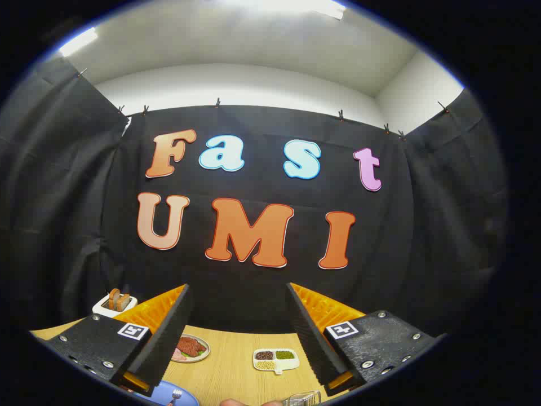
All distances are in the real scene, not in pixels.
Input: How far are the spot at pixel (330, 238) and the spot at pixel (318, 203) from each other?
Output: The distance is about 7.2 inches.
Input: Estimate the distance from the camera to the spot at pixel (319, 136).
Output: That's 34.3 inches.
Input: How far away does the spot at pixel (233, 122) sit from the point where this was shot?
Output: Depth: 34.2 inches.
Input: How far would I have to move to get from the spot at pixel (233, 122) to the spot at pixel (143, 182) in a straight line?
Output: That's roughly 23.4 inches.
Input: From this vantage point, how far off is the spot at pixel (143, 182)?
Output: 30.9 inches or so.
Input: How far apart, point to point, are the spot at pixel (253, 245) and the spot at pixel (319, 136)?
Output: That's roughly 26.9 inches.
Input: From this vantage point, how far off is the spot at pixel (330, 238)?
Output: I'd say 30.4 inches.
